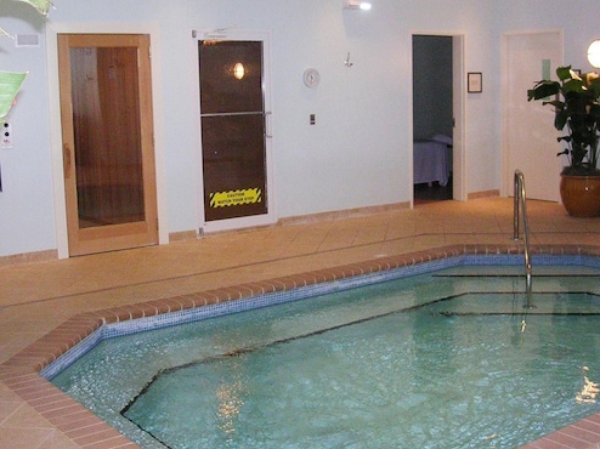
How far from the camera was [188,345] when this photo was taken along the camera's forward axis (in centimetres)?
570

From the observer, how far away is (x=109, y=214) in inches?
309

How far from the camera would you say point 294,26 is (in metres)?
8.68

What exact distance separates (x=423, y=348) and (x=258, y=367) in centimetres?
114

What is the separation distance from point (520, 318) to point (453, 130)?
4.69 metres

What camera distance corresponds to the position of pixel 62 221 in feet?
24.6

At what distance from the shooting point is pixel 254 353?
5.54 meters

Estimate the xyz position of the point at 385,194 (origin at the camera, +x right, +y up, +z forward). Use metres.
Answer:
(1.01, 0.35, 9.75)

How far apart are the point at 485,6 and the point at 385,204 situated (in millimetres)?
2885

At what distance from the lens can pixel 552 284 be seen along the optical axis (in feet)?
22.9

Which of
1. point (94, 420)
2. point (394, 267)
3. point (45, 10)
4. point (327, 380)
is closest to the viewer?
point (45, 10)

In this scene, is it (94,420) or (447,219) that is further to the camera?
(447,219)

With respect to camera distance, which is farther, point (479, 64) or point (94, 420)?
point (479, 64)

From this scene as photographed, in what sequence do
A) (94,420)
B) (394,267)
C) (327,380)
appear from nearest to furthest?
(94,420) < (327,380) < (394,267)

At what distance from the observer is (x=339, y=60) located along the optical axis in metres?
9.08

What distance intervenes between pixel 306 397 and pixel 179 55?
4264mm

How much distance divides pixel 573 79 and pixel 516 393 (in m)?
5.12

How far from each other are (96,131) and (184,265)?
1.55 m

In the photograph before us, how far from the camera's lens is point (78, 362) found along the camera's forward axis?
534 centimetres

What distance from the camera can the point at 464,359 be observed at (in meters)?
5.36

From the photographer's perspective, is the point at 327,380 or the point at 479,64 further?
the point at 479,64

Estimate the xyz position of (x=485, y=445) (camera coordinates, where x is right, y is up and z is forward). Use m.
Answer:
(0.91, -1.09, 4.08)

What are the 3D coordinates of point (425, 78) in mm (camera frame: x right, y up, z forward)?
(2032, 2365, 13259)
